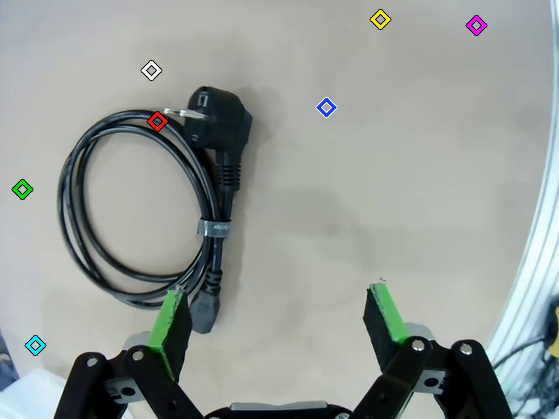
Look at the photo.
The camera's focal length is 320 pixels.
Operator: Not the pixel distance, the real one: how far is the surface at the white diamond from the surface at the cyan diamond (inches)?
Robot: 14.5 inches
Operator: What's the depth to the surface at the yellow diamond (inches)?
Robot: 7.1 inches
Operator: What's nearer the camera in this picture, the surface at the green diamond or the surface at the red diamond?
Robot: the surface at the red diamond
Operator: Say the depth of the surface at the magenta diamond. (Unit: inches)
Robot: 6.7 inches
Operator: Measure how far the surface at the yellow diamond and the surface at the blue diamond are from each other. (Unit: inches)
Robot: 3.0 inches
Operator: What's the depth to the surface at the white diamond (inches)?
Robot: 8.1 inches
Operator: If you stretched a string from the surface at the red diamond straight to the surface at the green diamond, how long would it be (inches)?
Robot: 7.2 inches
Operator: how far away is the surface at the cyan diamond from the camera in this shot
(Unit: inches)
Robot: 11.9 inches
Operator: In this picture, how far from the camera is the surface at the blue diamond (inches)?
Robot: 7.9 inches
